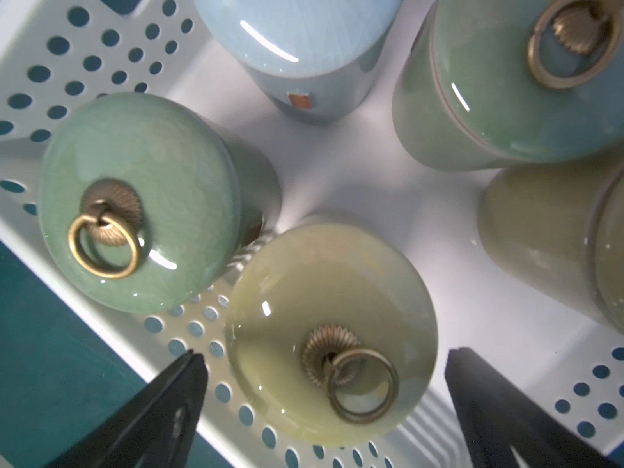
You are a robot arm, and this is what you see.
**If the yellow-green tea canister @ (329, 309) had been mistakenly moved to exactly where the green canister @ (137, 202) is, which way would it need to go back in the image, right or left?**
Right

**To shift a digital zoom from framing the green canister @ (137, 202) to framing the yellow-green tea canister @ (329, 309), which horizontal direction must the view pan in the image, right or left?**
Right

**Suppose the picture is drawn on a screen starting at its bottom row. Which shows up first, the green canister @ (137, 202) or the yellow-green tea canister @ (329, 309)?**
The yellow-green tea canister

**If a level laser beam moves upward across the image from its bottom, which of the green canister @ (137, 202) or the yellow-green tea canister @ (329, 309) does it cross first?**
The yellow-green tea canister

